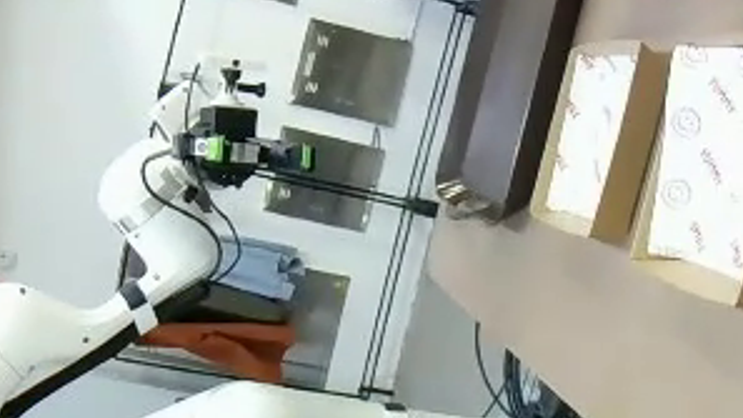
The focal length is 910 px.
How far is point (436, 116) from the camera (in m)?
4.33
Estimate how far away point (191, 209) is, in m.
1.01
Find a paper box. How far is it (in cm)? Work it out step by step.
Location: (611, 101)
Endpoints: (575, 235), (626, 43)
Size in the image = sqrt((626 - 575)^2 + (235 - 43)^2) = 199 px
Physical size: about 15.0 cm
Depth = focal length * physical size / size in the image = 910 * 15.0 / 199 = 68.6 cm
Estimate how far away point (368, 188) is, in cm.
437.0
